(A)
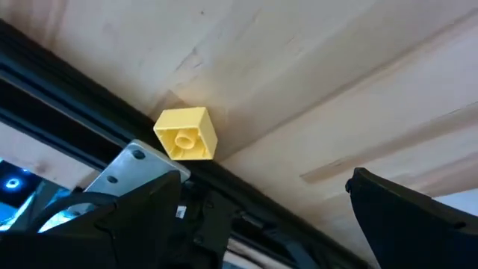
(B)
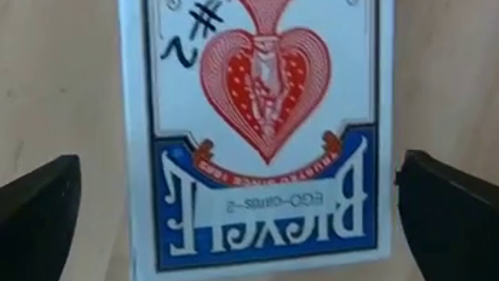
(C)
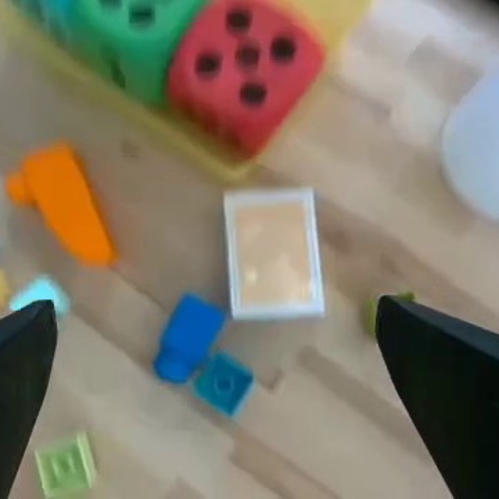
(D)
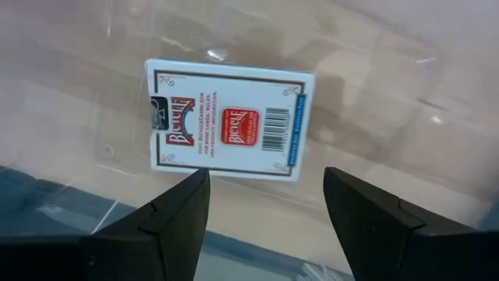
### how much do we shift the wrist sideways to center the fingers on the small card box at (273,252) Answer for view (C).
Something like 5.3 centimetres to the right.

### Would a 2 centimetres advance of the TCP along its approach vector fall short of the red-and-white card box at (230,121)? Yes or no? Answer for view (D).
yes

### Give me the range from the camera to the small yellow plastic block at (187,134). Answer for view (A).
I'd say 15.8 centimetres.

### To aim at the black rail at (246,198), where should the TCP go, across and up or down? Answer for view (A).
0.5 centimetres to the left and 6.9 centimetres down, then it's aligned.

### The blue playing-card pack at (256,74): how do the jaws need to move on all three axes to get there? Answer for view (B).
That's 0.4 centimetres to the right, 2.2 centimetres up and 0.6 centimetres forward.

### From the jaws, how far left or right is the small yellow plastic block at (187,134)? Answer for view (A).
Should be 4.6 centimetres to the left.

